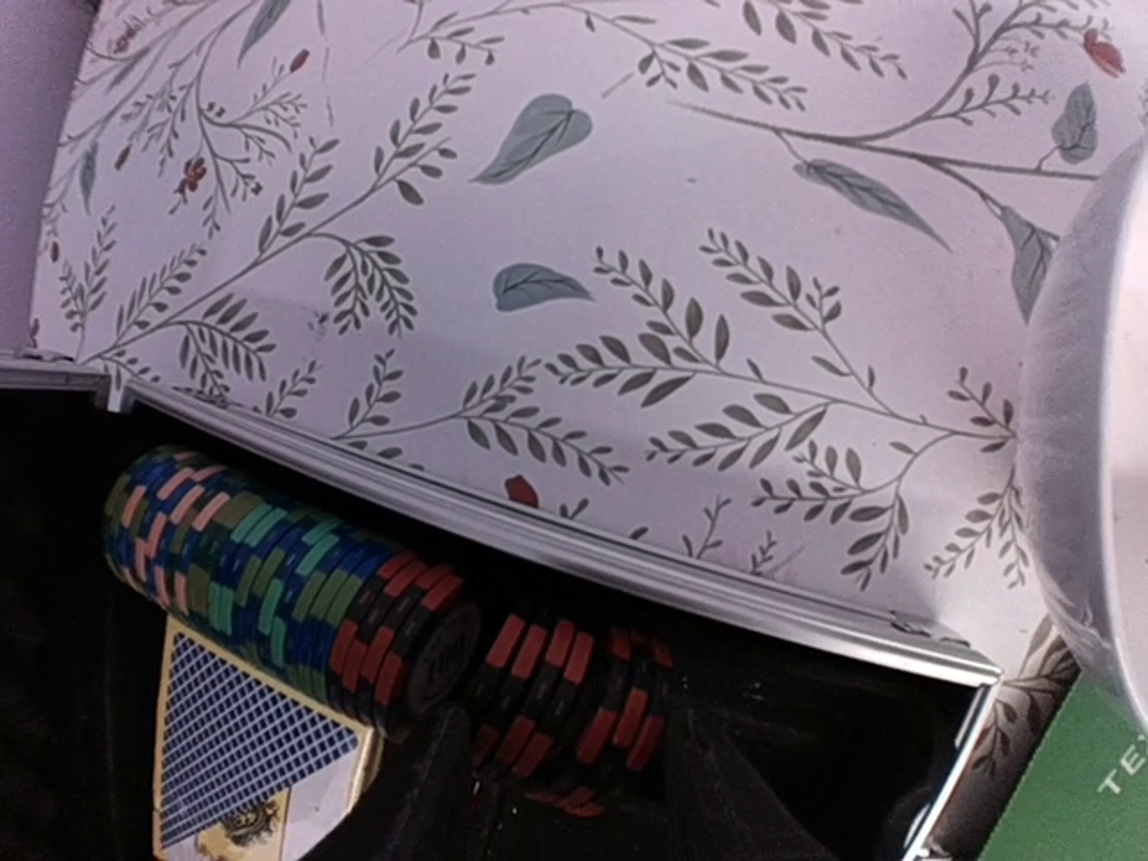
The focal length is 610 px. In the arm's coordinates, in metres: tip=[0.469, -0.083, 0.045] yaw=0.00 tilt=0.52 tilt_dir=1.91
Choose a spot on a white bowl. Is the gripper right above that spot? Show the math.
White bowl: pixel (1082, 470)
Going straight down, the gripper lands at: (570, 731)
Error right in the image: about 0.074 m
Error up in the image: about 0.043 m
Image right, in the arm's axes = (cos(yaw), sin(yaw)) = (cos(0.00), sin(0.00)) = (1.000, 0.000)
Image up, in the arm's axes = (-sin(yaw), cos(yaw)) = (0.000, 1.000)
Move = error right * image right + error up * image up = 0.074 * (1.000, 0.000) + 0.043 * (0.000, 1.000) = (0.074, 0.043) m
Target = tip + move = (0.469, -0.083) + (0.074, 0.043) = (0.543, -0.040) m
Distance to move = sqrt(0.074^2 + 0.043^2) = 0.086 m
Lined up (within 0.02 m)? 0.086 >= 0.02, so no
